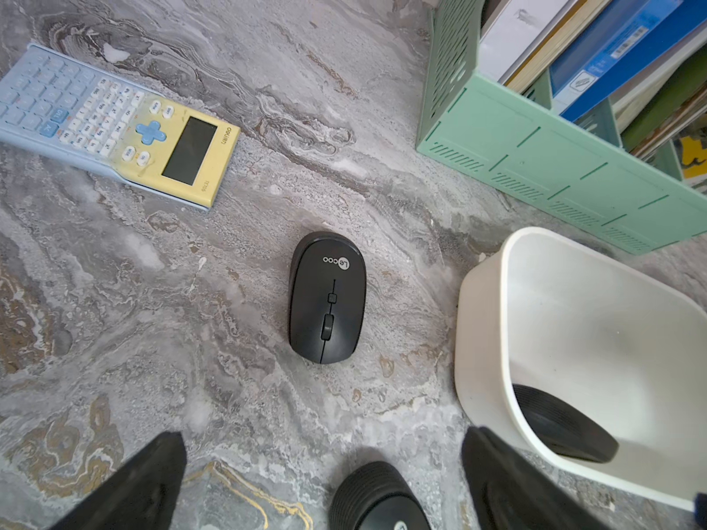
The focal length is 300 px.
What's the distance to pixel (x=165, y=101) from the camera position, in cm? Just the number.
22.6
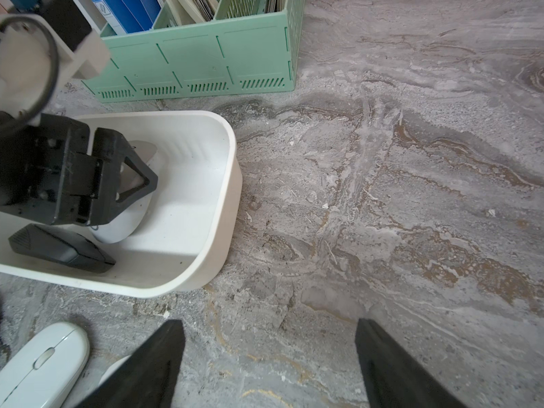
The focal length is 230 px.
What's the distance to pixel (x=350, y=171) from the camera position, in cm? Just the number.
24.5
